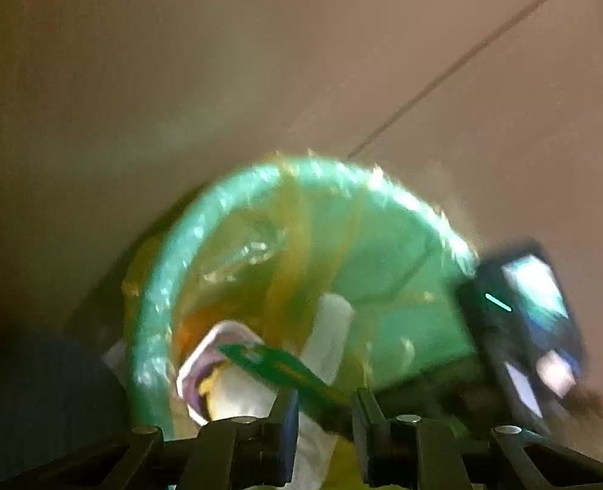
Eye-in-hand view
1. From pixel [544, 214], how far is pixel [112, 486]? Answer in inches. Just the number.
14.0
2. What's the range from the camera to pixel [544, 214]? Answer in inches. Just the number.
13.0
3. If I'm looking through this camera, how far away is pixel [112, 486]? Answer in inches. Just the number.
2.6
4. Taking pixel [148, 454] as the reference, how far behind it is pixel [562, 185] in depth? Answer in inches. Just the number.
8.9
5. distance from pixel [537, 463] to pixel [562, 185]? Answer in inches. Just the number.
11.4
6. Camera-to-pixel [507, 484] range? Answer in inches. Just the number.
2.9
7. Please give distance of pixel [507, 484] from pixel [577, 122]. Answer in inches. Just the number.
11.4
